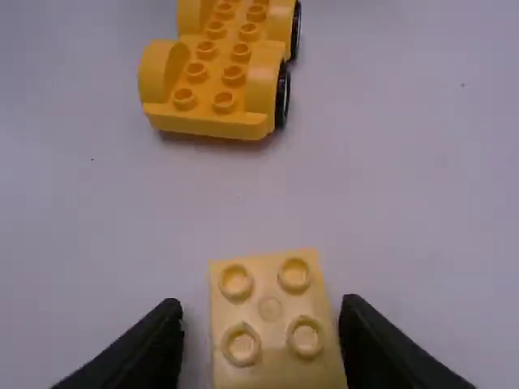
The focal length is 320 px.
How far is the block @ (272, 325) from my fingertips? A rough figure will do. Something like 1 centimetre.
